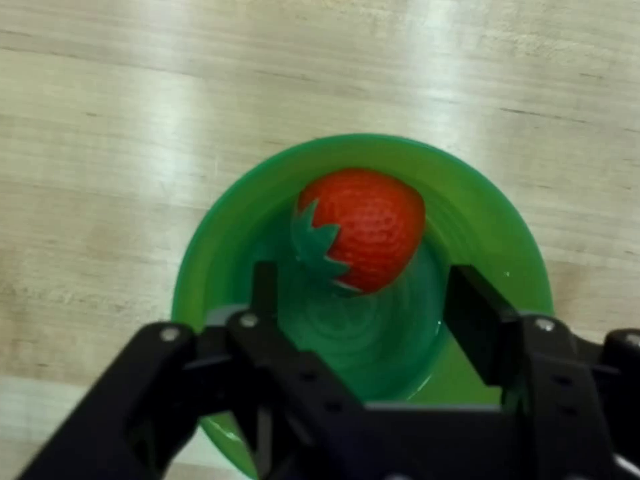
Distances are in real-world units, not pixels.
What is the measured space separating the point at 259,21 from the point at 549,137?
12.7 centimetres

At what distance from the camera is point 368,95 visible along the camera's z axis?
20.0cm

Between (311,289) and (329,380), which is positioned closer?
(329,380)

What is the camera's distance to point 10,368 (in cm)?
19.2

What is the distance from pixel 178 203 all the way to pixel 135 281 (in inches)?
1.45

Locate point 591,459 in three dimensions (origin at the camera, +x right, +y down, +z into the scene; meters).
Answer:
(0.040, 0.032, 0.076)

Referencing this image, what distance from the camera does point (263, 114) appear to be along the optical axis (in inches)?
7.74

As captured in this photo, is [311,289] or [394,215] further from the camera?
[311,289]

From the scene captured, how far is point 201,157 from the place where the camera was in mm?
195

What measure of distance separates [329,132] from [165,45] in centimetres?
7.4

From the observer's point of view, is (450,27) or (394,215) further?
(450,27)

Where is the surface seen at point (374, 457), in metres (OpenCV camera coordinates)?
(0.008, 0.032, 0.073)

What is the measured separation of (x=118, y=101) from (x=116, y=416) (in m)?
0.145

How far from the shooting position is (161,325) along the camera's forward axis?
11.1 cm

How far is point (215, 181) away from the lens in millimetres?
196

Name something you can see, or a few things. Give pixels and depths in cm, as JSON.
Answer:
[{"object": "green bowl", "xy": [481, 220], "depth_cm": 17.1}]

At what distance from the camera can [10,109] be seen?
18.7 centimetres

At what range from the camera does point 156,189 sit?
7.64 inches
